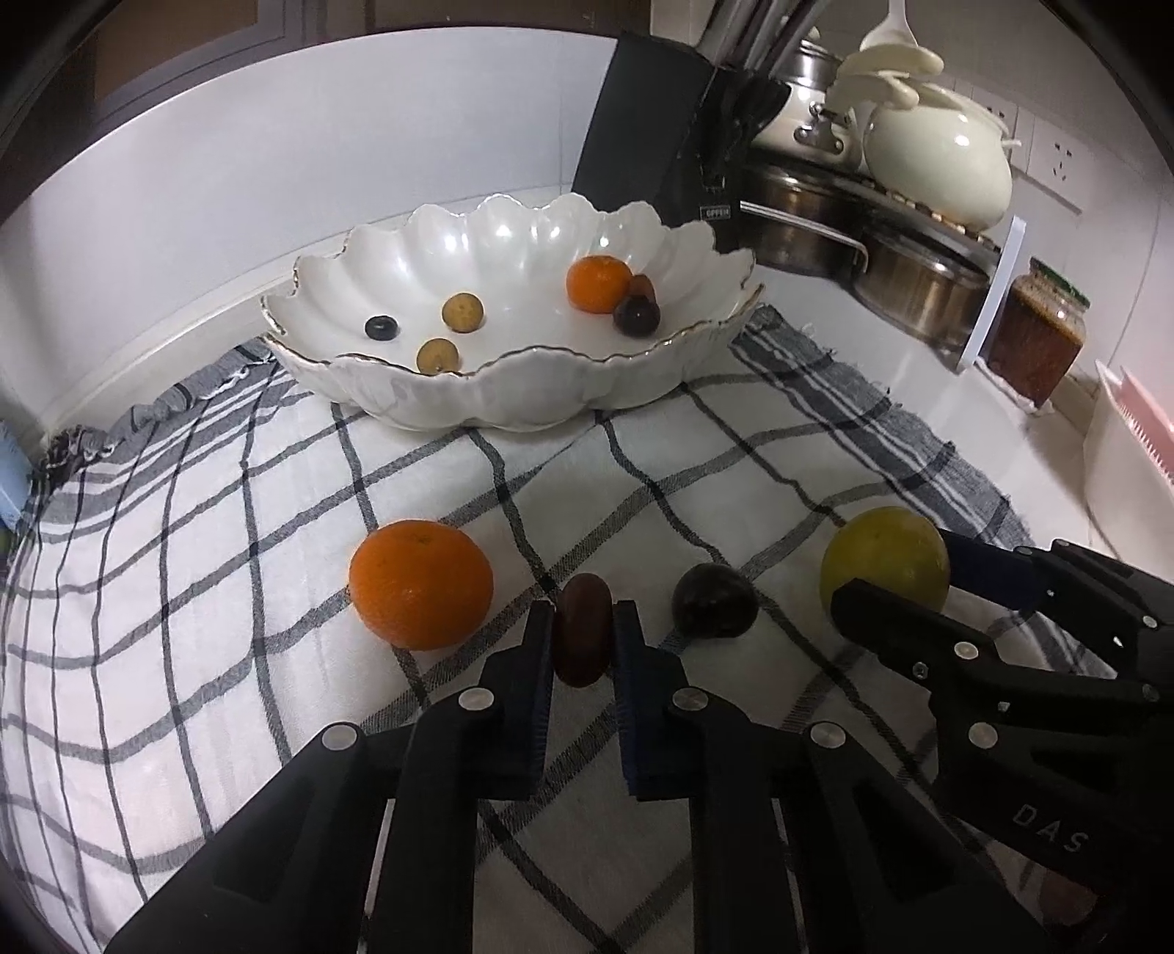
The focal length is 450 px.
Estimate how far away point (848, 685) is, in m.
0.134
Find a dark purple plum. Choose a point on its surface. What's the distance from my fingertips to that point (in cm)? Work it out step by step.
Where the fingertips would meet: pixel (581, 616), depth ≈ 13.1 cm
Dark purple plum: pixel (714, 600), depth ≈ 13.8 cm
Ahead = object depth - fingertip depth = 13.8 - 13.1 = 0.7 cm
Right of the fingertips ≈ 4.3 cm
Down from the fingertips ≈ -0.2 cm
Straight-line distance = √(ahead² + right² + down²) = √(0.7² + 4.3² + (-0.2)²) = 4.4 cm
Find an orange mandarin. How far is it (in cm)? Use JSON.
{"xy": [420, 584], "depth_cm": 12.4}
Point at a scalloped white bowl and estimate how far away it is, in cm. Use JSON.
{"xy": [514, 382], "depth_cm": 14.8}
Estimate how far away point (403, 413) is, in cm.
17.0
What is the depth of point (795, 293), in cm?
37.0
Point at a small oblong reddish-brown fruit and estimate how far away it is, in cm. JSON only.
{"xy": [582, 637], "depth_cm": 11.4}
